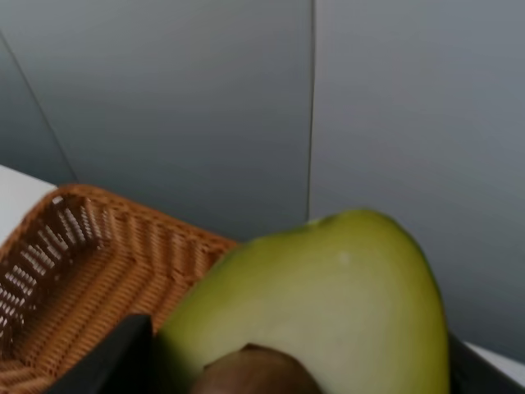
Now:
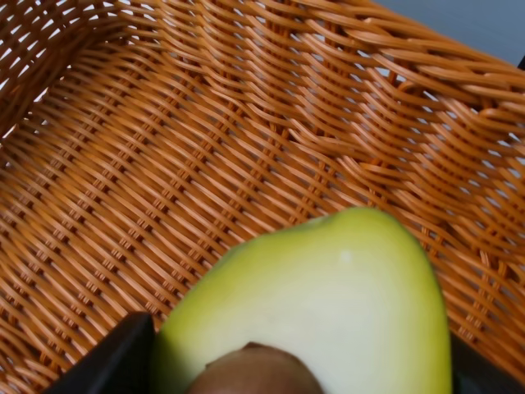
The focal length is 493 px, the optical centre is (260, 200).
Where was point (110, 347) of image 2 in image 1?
on the gripper
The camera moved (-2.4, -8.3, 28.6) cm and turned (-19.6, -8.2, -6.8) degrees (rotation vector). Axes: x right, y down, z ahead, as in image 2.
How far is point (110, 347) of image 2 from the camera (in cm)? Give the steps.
In image 1: it moves with the camera, so can't triangulate
Estimated depth ~ 9.7 cm
